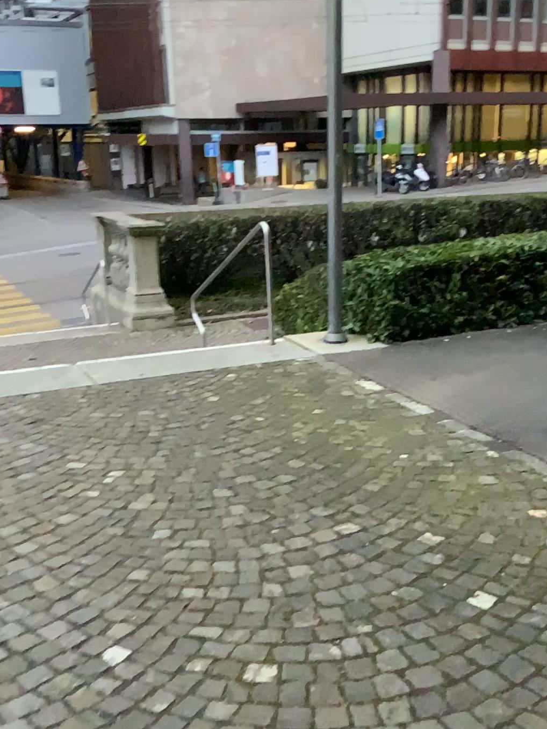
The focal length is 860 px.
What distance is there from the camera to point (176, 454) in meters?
4.38

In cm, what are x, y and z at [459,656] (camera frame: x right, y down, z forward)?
(56, 88, 255)

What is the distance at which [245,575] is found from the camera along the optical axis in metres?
3.11

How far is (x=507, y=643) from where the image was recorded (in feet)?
8.54

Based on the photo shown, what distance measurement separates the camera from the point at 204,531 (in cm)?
350

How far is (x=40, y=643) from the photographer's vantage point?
272 centimetres

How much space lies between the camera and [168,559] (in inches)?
128

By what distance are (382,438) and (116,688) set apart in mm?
2362

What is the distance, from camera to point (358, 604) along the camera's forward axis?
113 inches

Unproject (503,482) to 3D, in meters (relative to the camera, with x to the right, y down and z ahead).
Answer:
(1.05, 0.54, 3.88)

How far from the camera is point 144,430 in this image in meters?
4.74

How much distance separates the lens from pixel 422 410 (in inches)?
195

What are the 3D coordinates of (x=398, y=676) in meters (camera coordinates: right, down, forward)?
(0.36, 0.91, 2.46)
